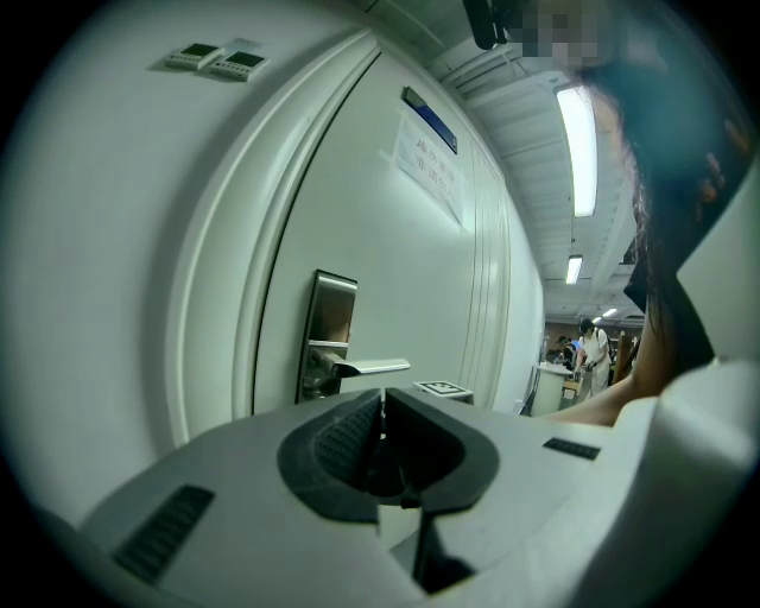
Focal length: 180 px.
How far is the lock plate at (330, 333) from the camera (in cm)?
26.8
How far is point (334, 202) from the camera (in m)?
0.269
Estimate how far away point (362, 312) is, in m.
0.308
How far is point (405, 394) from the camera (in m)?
0.093
